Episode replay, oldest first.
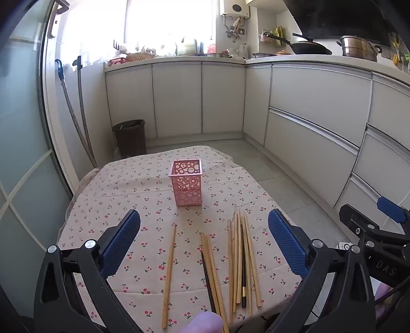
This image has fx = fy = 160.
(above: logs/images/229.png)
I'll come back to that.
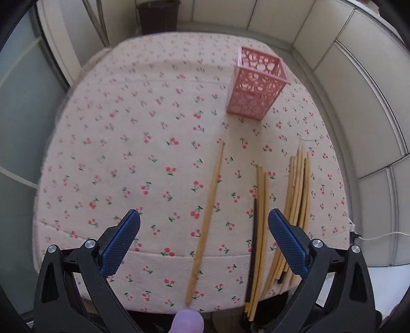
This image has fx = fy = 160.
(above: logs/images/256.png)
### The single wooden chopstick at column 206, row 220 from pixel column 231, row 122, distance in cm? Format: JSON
{"estimate_cm": 16.3}

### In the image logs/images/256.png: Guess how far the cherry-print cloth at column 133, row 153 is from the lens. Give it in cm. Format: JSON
{"estimate_cm": 21.7}

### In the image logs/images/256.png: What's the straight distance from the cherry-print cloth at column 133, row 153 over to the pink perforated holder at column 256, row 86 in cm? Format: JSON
{"estimate_cm": 20.4}

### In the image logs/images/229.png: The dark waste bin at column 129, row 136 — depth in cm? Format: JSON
{"estimate_cm": 99.0}

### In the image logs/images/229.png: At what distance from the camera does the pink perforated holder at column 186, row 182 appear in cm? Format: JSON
{"estimate_cm": 36.9}

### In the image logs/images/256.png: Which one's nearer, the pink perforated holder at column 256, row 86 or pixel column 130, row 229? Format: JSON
{"estimate": "pixel column 130, row 229"}

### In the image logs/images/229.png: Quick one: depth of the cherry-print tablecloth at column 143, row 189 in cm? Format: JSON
{"estimate_cm": 46.6}

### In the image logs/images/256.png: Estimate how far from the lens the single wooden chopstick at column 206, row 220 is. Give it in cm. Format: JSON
{"estimate_cm": 20.0}

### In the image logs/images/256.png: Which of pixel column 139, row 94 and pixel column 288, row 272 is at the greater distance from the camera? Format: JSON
{"estimate": "pixel column 139, row 94"}

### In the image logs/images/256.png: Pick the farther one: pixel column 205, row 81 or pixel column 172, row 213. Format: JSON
{"estimate": "pixel column 205, row 81"}

